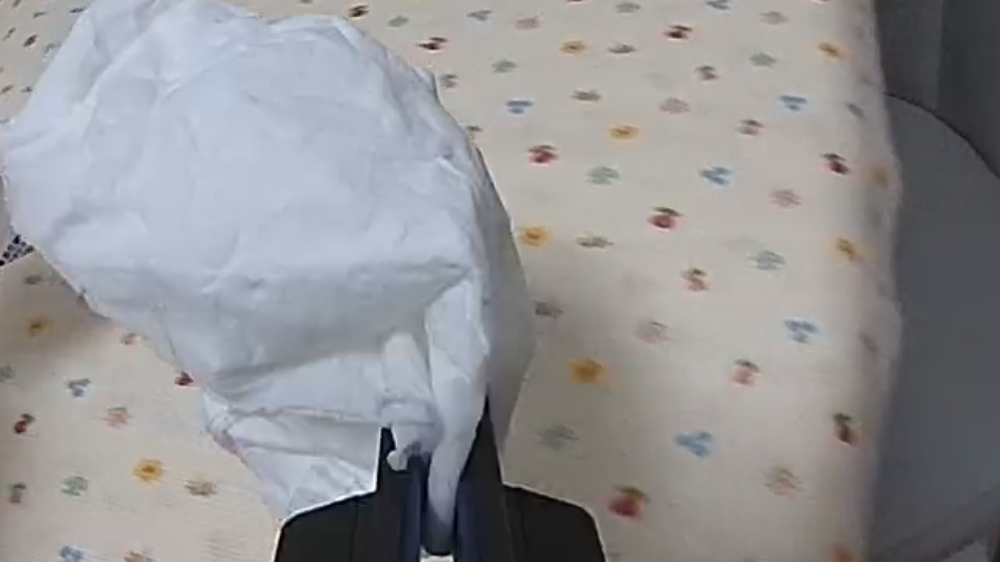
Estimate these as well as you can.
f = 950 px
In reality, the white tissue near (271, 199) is 49 mm wide.
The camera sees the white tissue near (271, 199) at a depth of 114 mm.
